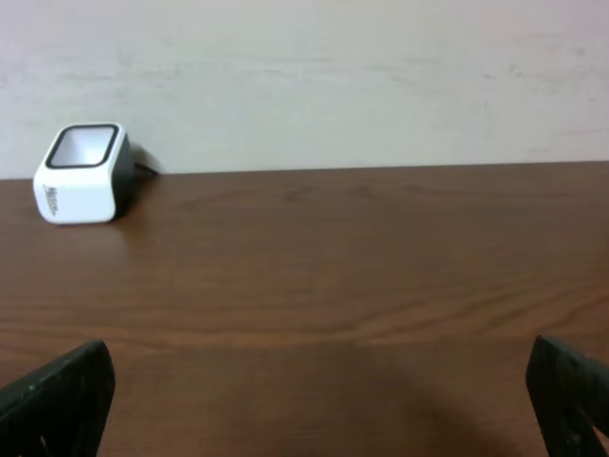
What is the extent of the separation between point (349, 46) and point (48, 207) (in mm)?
416

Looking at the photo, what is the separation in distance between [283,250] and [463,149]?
351 mm

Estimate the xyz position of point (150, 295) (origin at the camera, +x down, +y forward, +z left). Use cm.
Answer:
(6.0, 37.5, 13.9)

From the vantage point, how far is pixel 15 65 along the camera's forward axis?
0.534 metres

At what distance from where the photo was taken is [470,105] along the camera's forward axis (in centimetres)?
58.2

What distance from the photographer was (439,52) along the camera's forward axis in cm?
54.6

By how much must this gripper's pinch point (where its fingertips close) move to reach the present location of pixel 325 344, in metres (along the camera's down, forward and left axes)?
(0.055, 0.224, -0.014)

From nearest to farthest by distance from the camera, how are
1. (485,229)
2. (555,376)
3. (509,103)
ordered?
(555,376), (485,229), (509,103)

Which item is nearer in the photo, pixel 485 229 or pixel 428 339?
pixel 428 339

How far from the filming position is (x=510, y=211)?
1.619 feet

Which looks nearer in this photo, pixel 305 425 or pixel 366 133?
pixel 305 425

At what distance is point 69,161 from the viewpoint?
481 millimetres

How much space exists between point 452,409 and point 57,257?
0.400m

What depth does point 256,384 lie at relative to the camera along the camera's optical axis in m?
0.289

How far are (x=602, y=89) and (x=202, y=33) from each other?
564mm

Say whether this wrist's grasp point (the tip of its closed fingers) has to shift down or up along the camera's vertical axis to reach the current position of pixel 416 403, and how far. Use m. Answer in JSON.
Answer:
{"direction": "down", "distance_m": 0.082}

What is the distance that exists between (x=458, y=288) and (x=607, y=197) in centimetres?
31.0

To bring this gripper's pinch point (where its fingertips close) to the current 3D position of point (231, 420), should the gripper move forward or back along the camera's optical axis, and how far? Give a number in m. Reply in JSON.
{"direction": "forward", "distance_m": 0.171}

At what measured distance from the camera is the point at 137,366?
30.6 cm

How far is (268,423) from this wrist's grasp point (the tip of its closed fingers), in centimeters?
19.2

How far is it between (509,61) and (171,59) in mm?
455

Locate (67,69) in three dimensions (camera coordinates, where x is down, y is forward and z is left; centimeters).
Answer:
(-20.7, 53.8, 30.8)

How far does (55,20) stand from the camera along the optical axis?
1.672 ft

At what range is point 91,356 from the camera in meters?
0.087

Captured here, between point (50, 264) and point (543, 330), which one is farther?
point (50, 264)

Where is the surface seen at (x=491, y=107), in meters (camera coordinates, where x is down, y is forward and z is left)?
(-0.175, 0.584, -0.271)

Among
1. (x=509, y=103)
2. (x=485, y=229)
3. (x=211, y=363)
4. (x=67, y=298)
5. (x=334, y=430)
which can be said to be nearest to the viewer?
(x=334, y=430)
